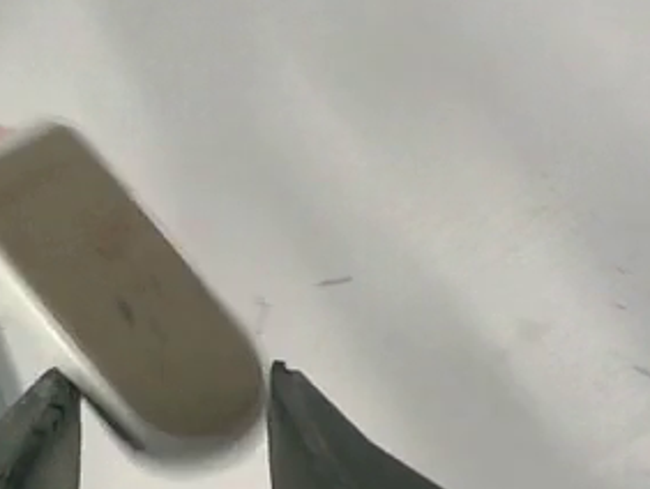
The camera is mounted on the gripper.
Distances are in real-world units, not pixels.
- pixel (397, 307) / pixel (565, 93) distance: 9.5 cm
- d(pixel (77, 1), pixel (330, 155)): 17.6 cm
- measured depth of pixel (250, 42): 39.5 cm
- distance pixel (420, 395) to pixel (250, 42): 17.1 cm
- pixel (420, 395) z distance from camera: 32.5 cm
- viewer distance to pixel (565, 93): 33.3 cm
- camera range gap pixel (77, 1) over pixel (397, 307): 11.0 cm
